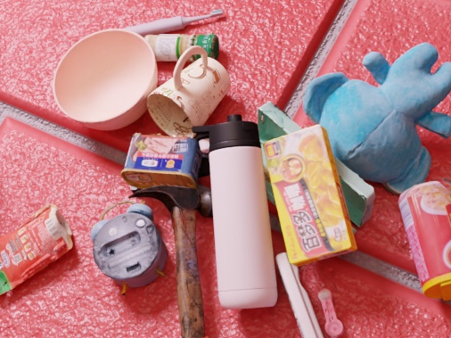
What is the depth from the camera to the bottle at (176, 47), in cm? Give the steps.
Opposite edges: (150, 46), (219, 45)
Physical size parallel to the image plane ≈ 9.9 cm
Size in pixels = √((219 - 150)² + (46 - 45)²) = 69 px
Focal length ≈ 820 px
Depth = focal length × physical size / size in pixels = 820 × 9.9 / 69 = 117.7 cm
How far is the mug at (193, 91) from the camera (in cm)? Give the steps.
Opposite edges: (215, 59), (160, 129)
Physical size parallel to the image plane ≈ 11.7 cm
Size in pixels = √((215 - 160)² + (129 - 59)²) = 89 px
Depth = focal length × physical size / size in pixels = 820 × 11.7 / 89 = 107.8 cm
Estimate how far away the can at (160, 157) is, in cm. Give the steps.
Opposite edges: (125, 160), (200, 160)
Physical size parallel to the image plane ≈ 9.7 cm
Size in pixels = 200 - 125 = 75 px
Depth = focal length × physical size / size in pixels = 820 × 9.7 / 75 = 106.1 cm
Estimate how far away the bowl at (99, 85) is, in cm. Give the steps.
Opposite edges: (52, 79), (158, 79)
Physical size parallel to the image plane ≈ 14.7 cm
Size in pixels = 158 - 52 = 106 px
Depth = focal length × physical size / size in pixels = 820 × 14.7 / 106 = 113.7 cm
